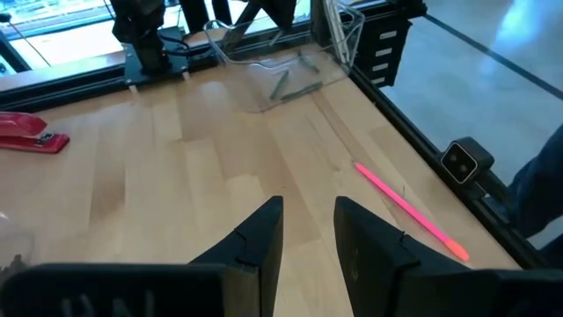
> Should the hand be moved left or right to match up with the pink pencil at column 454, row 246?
Right
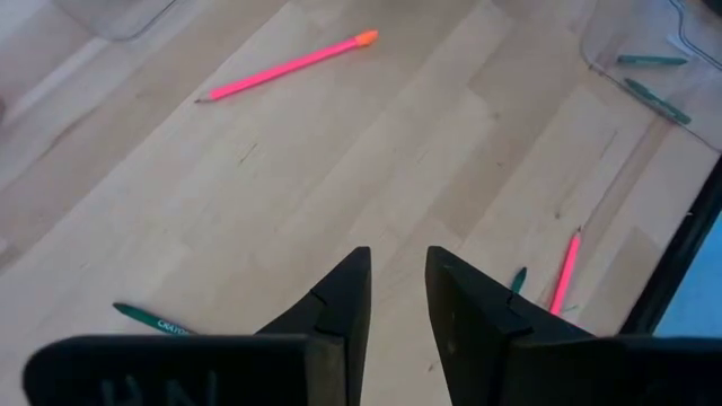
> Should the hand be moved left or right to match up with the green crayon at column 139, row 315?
Left
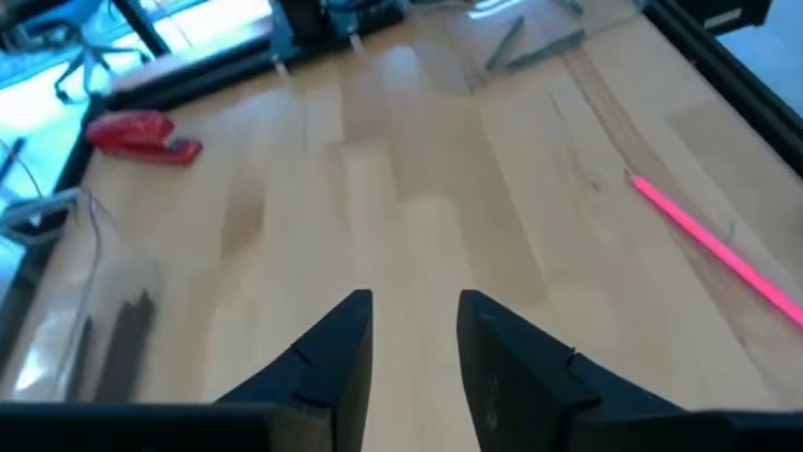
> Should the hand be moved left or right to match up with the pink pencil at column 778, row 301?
Right
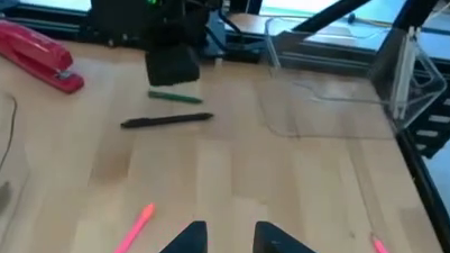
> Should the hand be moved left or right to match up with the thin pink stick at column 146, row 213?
Left
